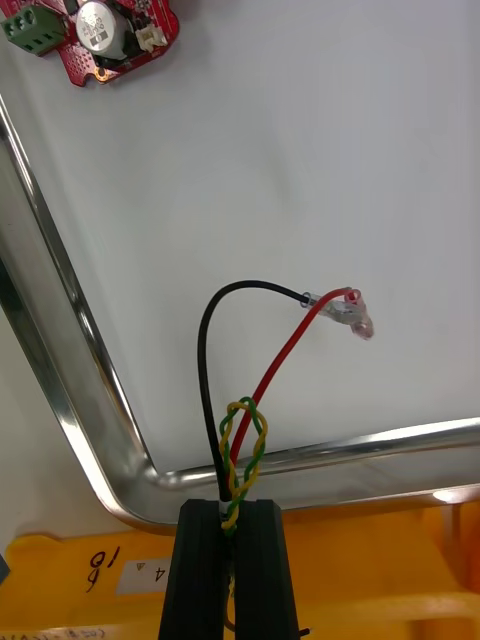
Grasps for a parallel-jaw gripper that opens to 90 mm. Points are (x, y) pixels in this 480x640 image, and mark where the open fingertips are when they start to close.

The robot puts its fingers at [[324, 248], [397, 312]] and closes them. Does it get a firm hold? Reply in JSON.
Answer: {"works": false, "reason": "slips"}

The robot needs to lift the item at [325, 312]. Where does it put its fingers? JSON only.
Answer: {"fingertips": [[233, 316], [402, 326]]}

